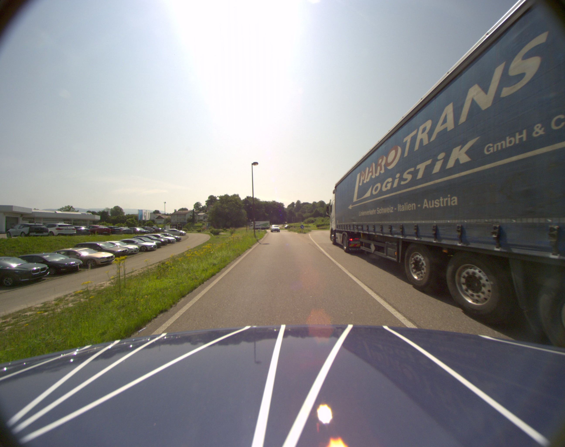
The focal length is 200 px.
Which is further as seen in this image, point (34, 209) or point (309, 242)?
point (34, 209)

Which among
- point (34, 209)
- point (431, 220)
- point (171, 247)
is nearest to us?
point (431, 220)

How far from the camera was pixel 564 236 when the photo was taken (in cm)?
189

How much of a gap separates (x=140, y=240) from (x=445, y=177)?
31185 mm

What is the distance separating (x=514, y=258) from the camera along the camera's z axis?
230 centimetres

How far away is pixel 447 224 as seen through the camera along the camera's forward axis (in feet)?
10.8

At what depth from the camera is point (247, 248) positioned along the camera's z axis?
13.0 m

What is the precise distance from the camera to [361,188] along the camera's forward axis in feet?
24.9

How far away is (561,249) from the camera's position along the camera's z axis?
1.90 m

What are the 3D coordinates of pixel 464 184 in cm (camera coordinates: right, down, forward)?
(271, -62, 298)

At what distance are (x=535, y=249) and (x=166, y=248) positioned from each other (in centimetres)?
3173

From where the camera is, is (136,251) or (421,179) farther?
(136,251)

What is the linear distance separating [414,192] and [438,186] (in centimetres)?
68

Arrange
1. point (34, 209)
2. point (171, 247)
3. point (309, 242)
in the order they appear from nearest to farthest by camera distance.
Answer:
1. point (309, 242)
2. point (171, 247)
3. point (34, 209)

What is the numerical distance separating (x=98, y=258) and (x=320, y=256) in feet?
63.2

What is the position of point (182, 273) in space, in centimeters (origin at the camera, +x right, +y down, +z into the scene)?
(-366, 172, 721)

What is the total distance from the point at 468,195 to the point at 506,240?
2.65ft

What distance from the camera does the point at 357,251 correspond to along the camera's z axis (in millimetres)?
8721

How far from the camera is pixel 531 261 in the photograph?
2.14m

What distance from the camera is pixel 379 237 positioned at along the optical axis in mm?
5941

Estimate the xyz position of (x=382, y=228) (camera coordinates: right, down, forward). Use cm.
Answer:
(285, 8, 569)

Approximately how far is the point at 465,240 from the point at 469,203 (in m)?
0.54

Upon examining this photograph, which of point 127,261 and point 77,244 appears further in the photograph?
point 77,244
